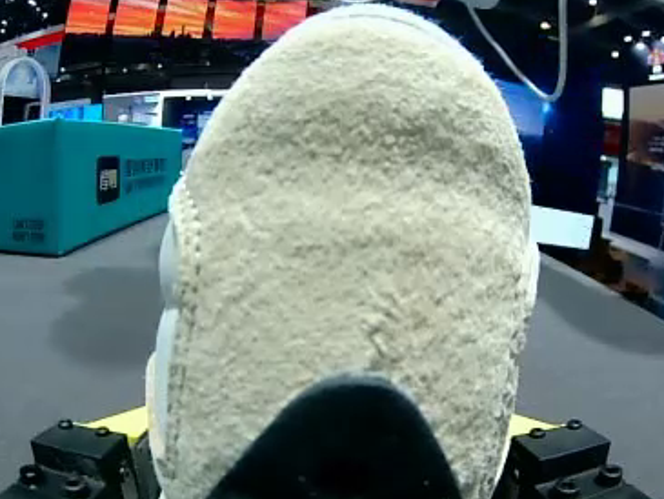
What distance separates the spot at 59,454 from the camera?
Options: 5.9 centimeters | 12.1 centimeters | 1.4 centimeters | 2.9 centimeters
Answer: 5.9 centimeters
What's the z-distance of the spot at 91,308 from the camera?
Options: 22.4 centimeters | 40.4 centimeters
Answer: 22.4 centimeters
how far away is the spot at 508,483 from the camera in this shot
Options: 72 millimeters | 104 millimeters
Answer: 72 millimeters
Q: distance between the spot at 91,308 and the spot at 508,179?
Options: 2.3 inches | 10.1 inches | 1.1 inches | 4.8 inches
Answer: 10.1 inches
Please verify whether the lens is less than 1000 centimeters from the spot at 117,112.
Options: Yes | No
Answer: Yes
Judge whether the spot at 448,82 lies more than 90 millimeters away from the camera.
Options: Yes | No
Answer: No
